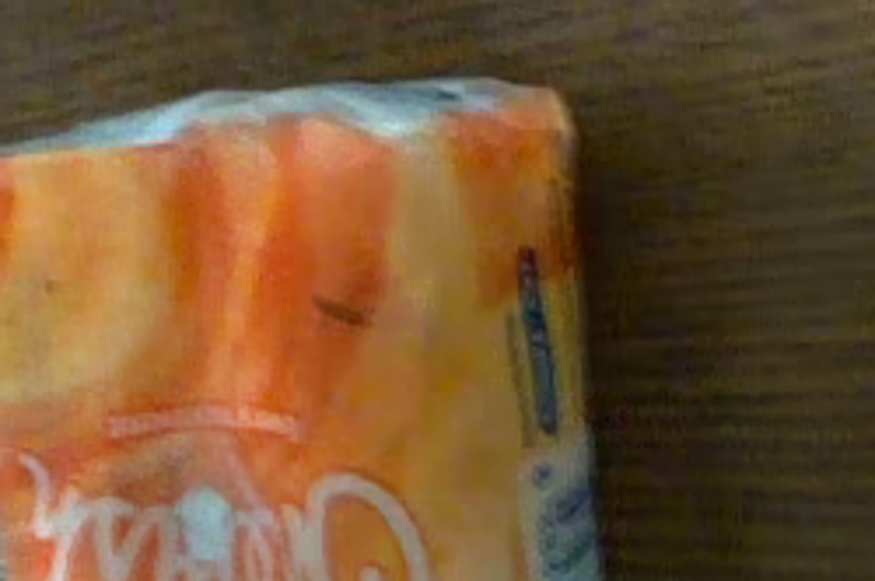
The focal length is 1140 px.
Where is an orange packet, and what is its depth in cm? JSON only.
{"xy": [264, 264], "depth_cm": 8.5}
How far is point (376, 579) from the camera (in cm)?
8.8
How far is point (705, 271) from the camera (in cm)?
9.9
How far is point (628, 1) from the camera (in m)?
0.10
